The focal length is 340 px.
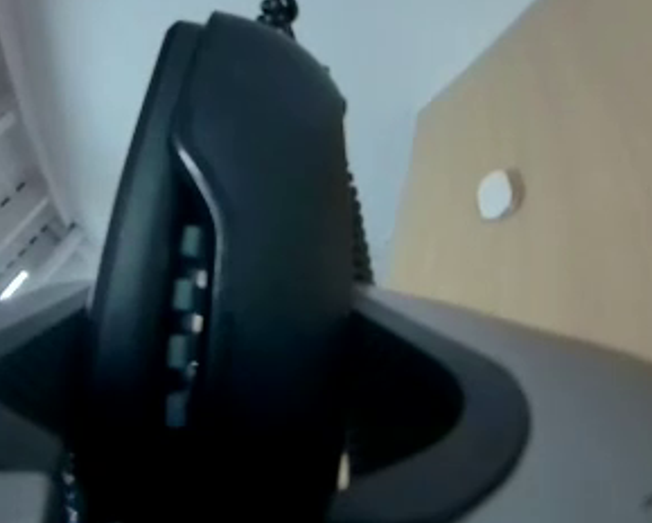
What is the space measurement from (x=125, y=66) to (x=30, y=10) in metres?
0.530

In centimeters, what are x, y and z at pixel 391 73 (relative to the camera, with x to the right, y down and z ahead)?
(17.7, -42.5, 74.5)

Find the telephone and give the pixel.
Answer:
(231, 285)

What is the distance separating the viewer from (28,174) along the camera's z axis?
2.207 metres

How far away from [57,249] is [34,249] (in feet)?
1.020

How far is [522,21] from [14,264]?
4463mm

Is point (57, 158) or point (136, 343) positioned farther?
point (57, 158)

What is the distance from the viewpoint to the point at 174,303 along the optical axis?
0.085 m

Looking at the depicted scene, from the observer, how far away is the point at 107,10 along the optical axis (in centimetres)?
70.5

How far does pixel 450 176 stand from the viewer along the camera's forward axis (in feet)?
1.903

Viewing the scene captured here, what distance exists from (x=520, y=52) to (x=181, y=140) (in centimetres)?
66.6

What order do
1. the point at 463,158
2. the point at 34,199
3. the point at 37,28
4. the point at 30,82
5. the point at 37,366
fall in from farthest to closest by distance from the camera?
1. the point at 34,199
2. the point at 30,82
3. the point at 37,28
4. the point at 463,158
5. the point at 37,366

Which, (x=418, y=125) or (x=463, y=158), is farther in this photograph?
(x=418, y=125)

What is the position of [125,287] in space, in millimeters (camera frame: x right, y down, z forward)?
(-48, 9, 77)

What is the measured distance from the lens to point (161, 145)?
3.13 inches

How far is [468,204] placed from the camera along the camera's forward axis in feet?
1.657

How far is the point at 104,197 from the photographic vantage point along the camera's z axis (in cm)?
207.9

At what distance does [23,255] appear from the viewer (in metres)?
2.951
